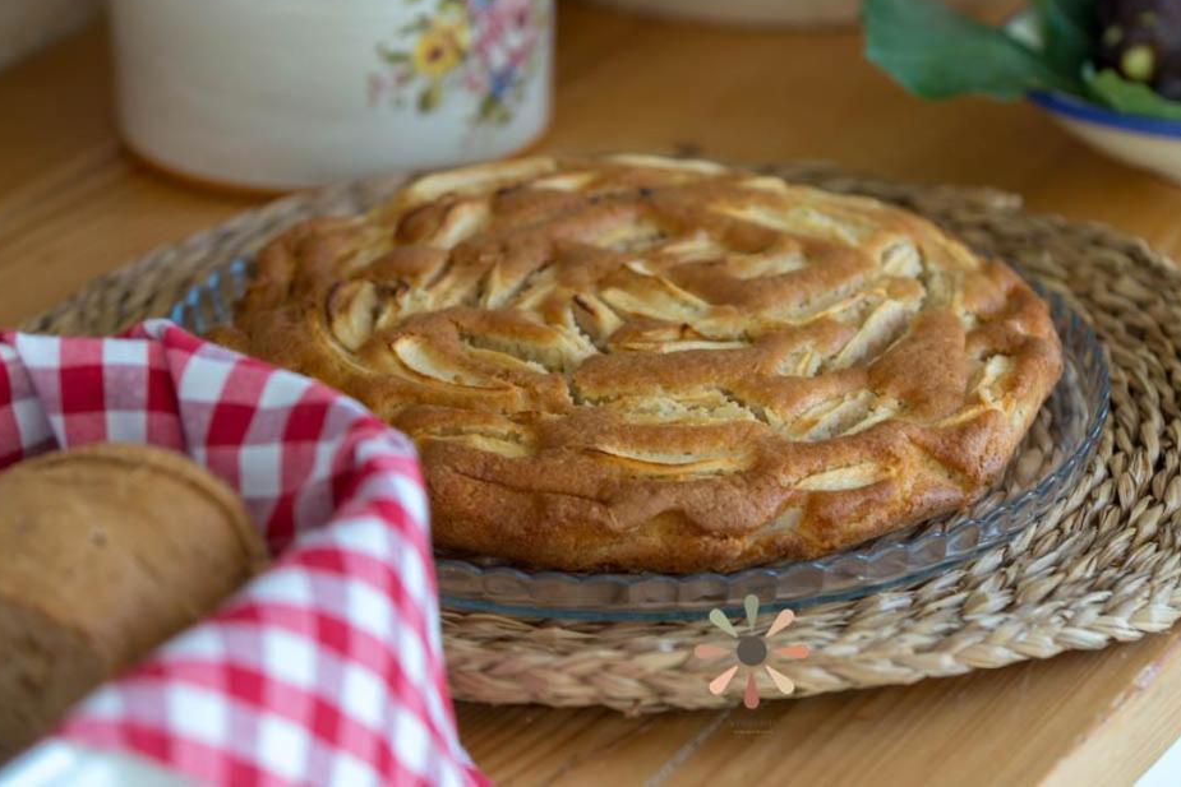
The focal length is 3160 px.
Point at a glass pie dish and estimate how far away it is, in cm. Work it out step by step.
Location: (783, 582)
Opposite edges: (175, 320), (1071, 484)
Span in pixels = sqrt((1071 - 175)^2 + (484 - 320)^2) = 911 px
True span ≈ 25.6 cm
Depth = focal length * true span / span in pixels = 3160 * 25.6 / 911 = 88.8 cm
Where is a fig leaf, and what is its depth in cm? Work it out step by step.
Location: (950, 49)
Opposite edges: (861, 14), (1079, 89)
Span in pixels = sqrt((1079 - 861)^2 + (89 - 14)^2) = 231 px
True span ≈ 8.6 cm
Depth = focal length * true span / span in pixels = 3160 * 8.6 / 231 = 117.6 cm
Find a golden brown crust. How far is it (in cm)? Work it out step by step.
Location: (664, 360)
Opposite edges: (239, 314), (1043, 398)
Span in pixels = sqrt((1043 - 239)^2 + (398 - 314)^2) = 808 px
True span ≈ 24.3 cm
Depth = focal length * true span / span in pixels = 3160 * 24.3 / 808 = 95.0 cm
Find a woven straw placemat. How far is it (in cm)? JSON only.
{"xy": [991, 607], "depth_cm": 89.5}
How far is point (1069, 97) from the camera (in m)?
1.16
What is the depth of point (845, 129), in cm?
122.6
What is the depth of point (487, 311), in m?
0.96
